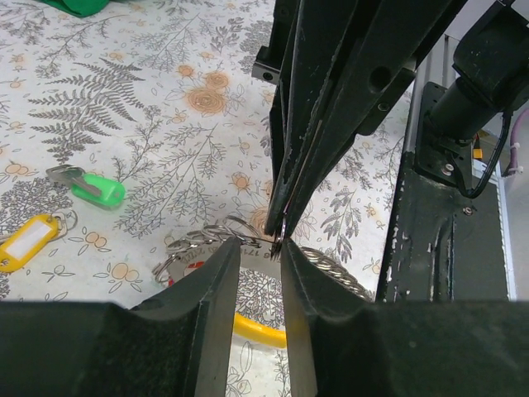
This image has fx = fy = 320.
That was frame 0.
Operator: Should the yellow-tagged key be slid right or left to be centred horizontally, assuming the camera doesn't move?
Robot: right
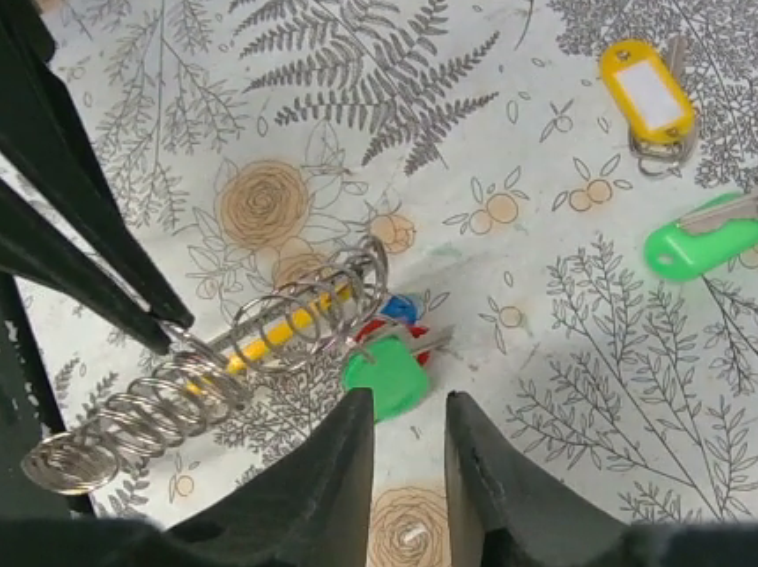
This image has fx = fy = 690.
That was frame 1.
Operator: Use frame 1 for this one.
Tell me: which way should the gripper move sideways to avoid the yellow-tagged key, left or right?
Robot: left
